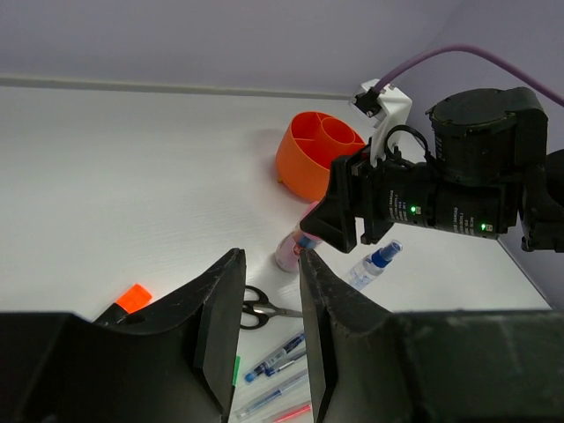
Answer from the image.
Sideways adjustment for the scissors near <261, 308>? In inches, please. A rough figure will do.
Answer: 1 in to the left, more or less.
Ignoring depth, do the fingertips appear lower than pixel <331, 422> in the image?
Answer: No.
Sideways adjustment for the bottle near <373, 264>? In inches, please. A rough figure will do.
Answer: 5 in to the right, more or less.
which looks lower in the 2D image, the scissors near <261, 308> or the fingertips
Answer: The scissors near <261, 308> is lower in the 2D image.
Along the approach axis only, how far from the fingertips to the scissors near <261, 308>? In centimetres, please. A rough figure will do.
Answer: Around 11 cm to go.
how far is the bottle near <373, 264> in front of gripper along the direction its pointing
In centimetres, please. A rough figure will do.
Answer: 15 cm more.
